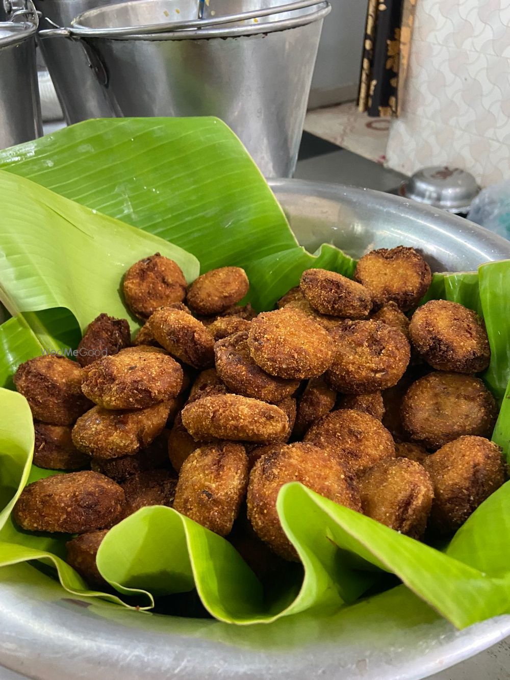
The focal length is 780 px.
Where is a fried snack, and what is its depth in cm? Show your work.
Pixel: (295, 471)
Endpoints: (250, 520), (336, 458)
Span in pixels = √((336 − 250)² + (520 − 458)²) = 106 px
Physical span ≈ 5.5 cm
Distance = focal length × physical span / span in pixels = 780 × 5.5 / 106 = 40.5 cm
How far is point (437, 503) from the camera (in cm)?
41.5
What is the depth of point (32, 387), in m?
0.46
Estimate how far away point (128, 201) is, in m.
0.56
